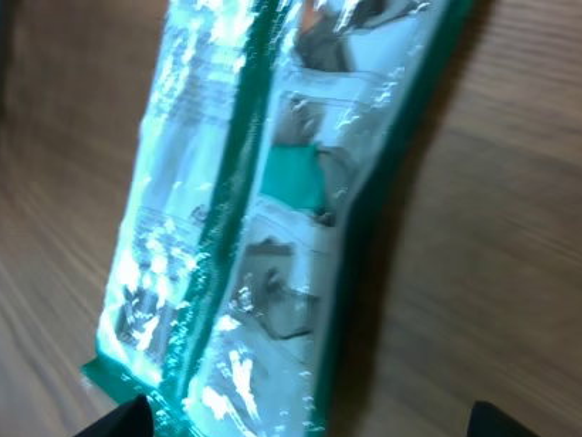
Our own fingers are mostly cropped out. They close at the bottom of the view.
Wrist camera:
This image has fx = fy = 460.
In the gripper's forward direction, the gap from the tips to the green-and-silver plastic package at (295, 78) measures 100 mm.
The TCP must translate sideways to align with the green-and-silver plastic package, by 5 mm to the left.
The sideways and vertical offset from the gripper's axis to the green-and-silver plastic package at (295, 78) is 5 mm to the left and 60 mm up.
